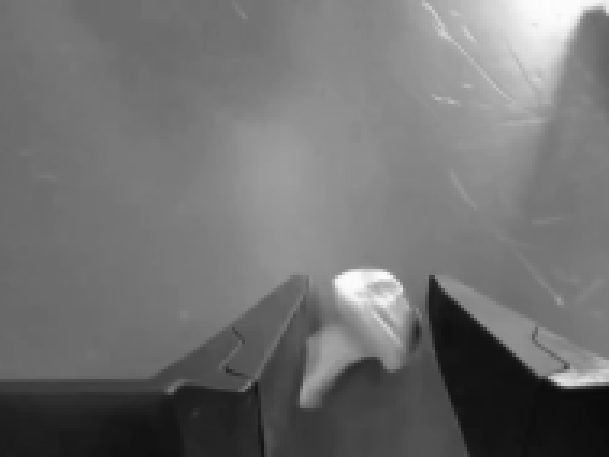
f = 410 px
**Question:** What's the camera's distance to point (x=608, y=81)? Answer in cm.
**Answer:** Around 13.8 centimeters.

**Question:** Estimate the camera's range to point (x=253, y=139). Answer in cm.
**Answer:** Around 14.2 centimeters.

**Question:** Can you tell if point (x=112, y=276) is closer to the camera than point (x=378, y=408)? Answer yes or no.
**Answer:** No.

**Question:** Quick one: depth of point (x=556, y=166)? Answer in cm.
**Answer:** Around 12.7 centimeters.

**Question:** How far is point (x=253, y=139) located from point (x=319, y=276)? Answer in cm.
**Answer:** Around 5.3 centimeters.

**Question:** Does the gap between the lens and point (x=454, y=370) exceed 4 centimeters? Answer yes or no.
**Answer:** Yes.

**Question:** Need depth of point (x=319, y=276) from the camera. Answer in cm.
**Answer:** Around 12.1 centimeters.

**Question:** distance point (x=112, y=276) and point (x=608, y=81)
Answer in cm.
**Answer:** Around 17.9 centimeters.

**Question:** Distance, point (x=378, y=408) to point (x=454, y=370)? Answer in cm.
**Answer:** Around 2.6 centimeters.

